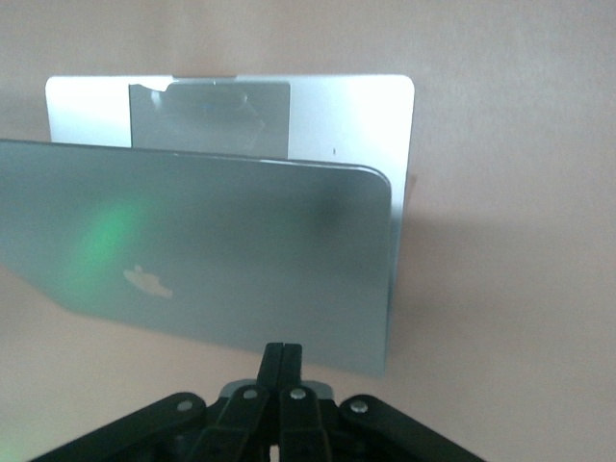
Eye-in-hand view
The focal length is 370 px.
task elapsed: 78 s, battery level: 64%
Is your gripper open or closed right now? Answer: The gripper looks closed.
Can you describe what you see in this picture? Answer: A partly open silver-grey laptop with an apple-shaped logo on its lid sits on a plain tan surface, with a black gripper at the bottom edge.
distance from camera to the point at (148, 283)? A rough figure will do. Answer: roughly 12 inches
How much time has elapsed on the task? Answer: 78 seconds have elapsed on the task.
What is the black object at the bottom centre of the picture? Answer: Your gripper
